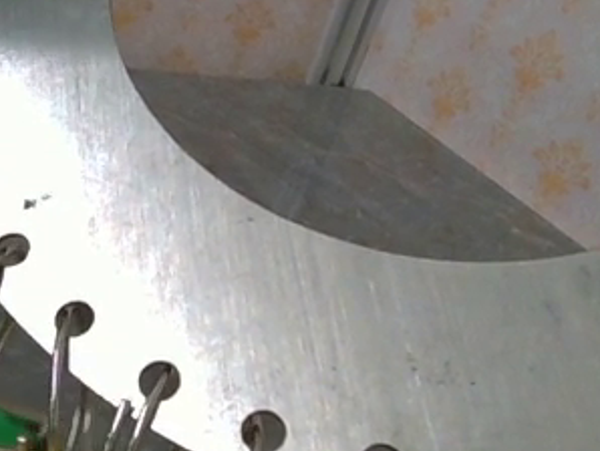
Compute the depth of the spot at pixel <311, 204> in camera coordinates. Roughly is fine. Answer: 0.56 meters
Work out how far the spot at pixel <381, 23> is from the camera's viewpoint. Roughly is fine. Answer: 0.87 meters
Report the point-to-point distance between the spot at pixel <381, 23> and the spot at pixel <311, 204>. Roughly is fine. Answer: 0.37 meters
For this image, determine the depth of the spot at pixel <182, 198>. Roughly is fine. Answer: 0.10 meters
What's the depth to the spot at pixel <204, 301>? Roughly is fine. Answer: 0.09 meters
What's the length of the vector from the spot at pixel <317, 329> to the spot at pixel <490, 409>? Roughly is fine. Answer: 0.02 meters
